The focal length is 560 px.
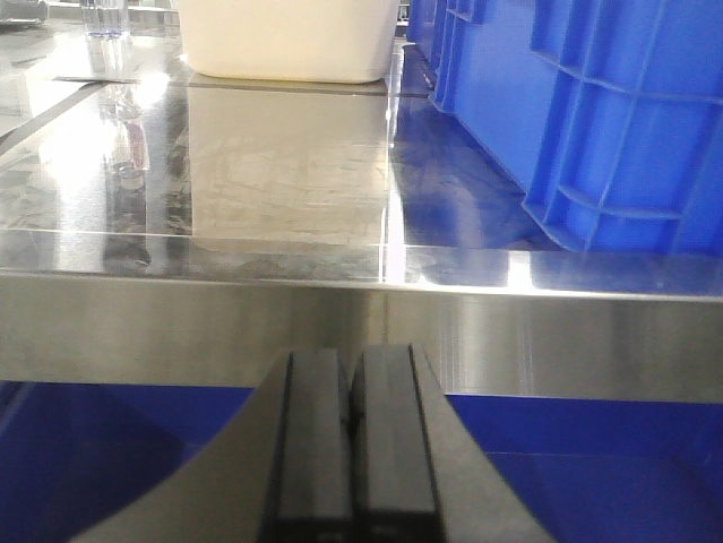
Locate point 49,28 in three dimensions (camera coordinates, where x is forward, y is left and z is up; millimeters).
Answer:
(756, 434, 338)

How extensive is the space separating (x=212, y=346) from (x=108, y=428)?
64.7 centimetres

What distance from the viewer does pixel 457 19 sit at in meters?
0.446

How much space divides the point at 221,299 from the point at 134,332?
4.0cm

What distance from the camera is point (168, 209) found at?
0.303m

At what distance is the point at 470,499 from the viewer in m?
0.072

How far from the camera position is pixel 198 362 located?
23.3 centimetres

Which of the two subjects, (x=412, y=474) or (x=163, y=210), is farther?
(x=163, y=210)

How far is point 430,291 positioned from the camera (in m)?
0.224

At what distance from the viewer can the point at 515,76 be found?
0.356 meters

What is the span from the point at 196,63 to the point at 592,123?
1.408 ft

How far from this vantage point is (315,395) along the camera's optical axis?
3.71 inches

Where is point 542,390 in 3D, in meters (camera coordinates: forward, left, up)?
(0.245, -0.078, -0.051)

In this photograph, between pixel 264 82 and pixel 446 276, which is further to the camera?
pixel 264 82

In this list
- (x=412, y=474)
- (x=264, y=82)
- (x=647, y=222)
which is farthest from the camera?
(x=264, y=82)

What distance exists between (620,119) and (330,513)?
23.9cm

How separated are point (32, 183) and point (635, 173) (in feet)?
1.053

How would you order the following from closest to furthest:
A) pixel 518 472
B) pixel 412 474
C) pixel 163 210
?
pixel 412 474 → pixel 163 210 → pixel 518 472

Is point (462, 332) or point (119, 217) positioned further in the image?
point (119, 217)

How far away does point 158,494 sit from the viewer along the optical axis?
0.069 m

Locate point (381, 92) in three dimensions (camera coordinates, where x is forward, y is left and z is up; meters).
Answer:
(0.569, -0.021, 0.186)

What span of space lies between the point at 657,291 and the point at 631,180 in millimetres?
56

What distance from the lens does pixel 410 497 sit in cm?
7.3
